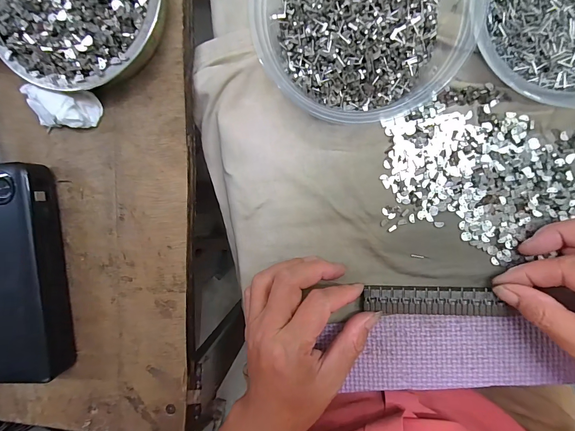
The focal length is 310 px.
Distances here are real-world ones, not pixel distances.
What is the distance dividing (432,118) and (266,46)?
125mm

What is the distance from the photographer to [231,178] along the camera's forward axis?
24.8 centimetres

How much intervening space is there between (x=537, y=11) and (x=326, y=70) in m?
0.14

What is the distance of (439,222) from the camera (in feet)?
0.73

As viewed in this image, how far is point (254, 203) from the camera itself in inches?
9.55

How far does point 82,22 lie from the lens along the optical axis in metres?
0.19

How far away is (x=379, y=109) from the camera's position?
207mm

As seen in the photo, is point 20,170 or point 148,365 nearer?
point 20,170

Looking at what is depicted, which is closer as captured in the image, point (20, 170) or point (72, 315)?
point (20, 170)

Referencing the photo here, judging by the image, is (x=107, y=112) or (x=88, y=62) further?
(x=107, y=112)

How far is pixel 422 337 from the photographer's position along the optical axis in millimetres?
230

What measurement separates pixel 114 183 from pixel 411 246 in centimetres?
22.2

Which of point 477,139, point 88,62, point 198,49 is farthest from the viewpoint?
point 198,49

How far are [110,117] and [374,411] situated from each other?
12.82 inches

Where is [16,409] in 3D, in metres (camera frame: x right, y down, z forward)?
(-0.216, 0.155, 0.244)

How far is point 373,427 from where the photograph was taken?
0.26 metres

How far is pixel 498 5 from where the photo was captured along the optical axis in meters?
0.20

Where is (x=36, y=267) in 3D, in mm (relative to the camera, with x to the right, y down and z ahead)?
(-171, 35, 208)

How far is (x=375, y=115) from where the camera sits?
0.21 meters

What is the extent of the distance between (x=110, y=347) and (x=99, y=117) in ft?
0.56

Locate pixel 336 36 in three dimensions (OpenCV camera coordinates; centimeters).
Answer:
(3.0, -11.0, 18.8)

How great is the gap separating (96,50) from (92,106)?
4.0 centimetres

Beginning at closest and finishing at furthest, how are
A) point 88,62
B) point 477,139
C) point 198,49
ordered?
1. point 88,62
2. point 477,139
3. point 198,49
